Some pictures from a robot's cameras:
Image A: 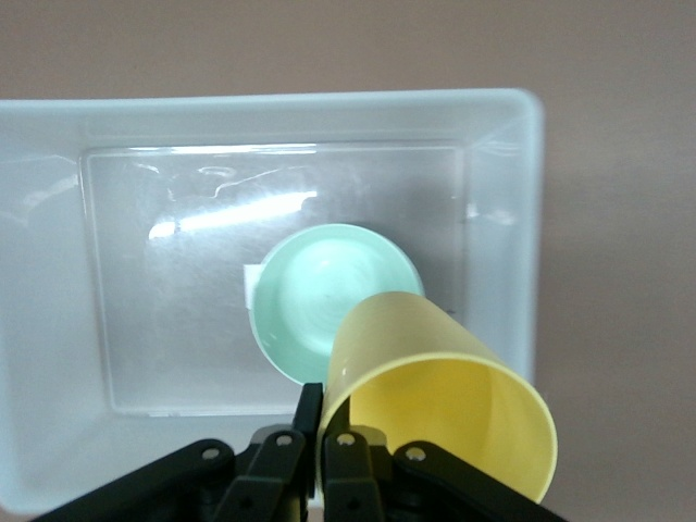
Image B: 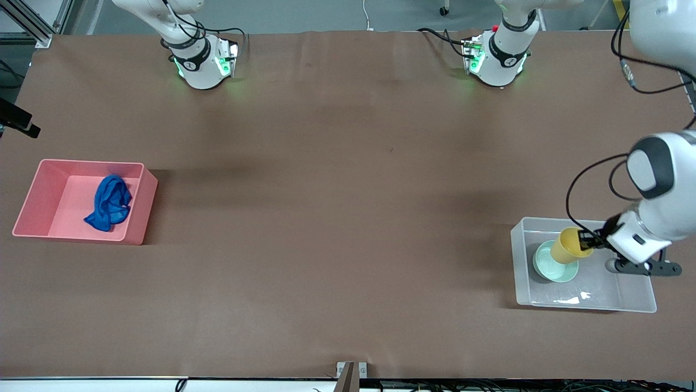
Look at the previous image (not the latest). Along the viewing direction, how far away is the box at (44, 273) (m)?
0.283 m

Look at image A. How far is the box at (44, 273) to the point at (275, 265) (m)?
0.156 m

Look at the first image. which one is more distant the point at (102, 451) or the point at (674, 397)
The point at (674, 397)

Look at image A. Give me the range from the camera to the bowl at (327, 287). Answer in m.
0.335 m

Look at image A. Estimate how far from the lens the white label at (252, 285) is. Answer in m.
0.334 m

